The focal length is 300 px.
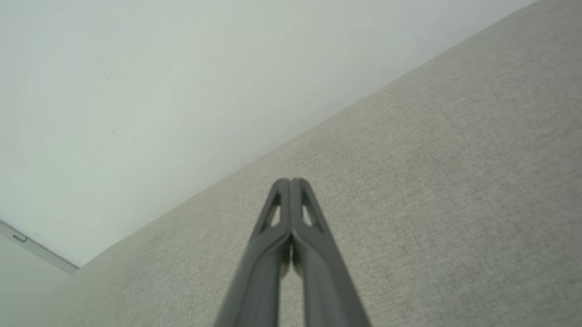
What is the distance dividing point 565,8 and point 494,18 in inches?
9.86

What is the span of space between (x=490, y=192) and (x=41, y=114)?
2.800ft

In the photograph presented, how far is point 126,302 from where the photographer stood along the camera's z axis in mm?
371

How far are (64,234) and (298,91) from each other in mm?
840

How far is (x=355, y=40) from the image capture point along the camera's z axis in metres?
0.563

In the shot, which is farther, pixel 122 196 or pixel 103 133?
pixel 122 196

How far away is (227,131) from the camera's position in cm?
67.3

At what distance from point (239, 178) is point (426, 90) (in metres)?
0.286

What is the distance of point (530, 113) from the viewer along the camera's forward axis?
23.1 cm

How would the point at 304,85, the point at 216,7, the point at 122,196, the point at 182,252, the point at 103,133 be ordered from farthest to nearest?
the point at 122,196 > the point at 103,133 > the point at 304,85 > the point at 216,7 > the point at 182,252

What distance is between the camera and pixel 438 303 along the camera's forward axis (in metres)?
0.171

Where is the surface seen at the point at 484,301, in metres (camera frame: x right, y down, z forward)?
(0.105, 0.075, 0.159)

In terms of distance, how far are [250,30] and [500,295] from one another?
1.788ft

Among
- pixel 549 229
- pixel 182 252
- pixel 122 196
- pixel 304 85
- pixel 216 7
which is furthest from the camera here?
pixel 122 196

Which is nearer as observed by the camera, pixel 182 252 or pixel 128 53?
pixel 182 252

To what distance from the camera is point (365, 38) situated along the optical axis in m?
0.560

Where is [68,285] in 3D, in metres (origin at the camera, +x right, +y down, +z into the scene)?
(-0.463, 0.254, 0.601)

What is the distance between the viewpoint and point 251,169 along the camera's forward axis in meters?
0.462

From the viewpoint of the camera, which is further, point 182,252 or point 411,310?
point 182,252

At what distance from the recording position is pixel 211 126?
668 mm

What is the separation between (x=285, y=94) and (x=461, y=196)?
1.513ft

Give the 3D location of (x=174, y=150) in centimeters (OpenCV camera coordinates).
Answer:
(-27.5, -3.1, 70.4)

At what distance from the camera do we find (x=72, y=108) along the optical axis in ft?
2.152
